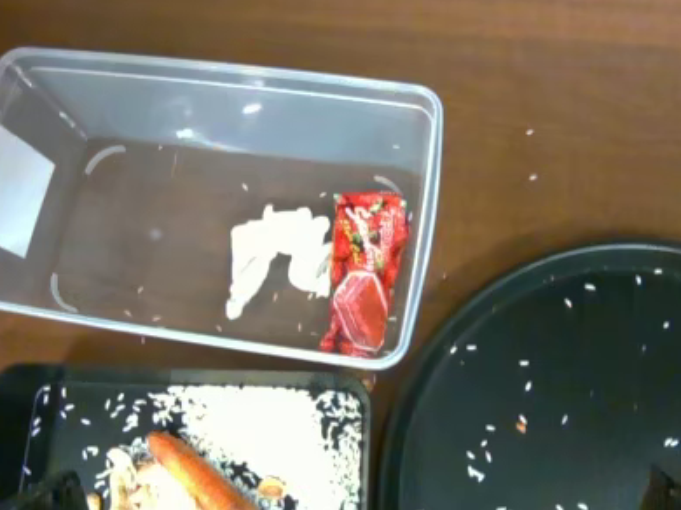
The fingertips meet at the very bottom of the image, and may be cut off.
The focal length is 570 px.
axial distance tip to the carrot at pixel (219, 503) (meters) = 0.208
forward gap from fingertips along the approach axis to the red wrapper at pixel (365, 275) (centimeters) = 31.0
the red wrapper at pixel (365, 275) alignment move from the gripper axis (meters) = 0.002 to the left, then 0.096 down
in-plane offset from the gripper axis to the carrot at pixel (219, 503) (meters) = 0.100 to the left, then 0.217 down
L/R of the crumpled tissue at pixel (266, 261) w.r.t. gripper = left
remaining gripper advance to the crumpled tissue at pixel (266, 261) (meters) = 0.342
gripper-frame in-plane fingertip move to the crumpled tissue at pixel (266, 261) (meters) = 0.080 to the left, then 0.098 down
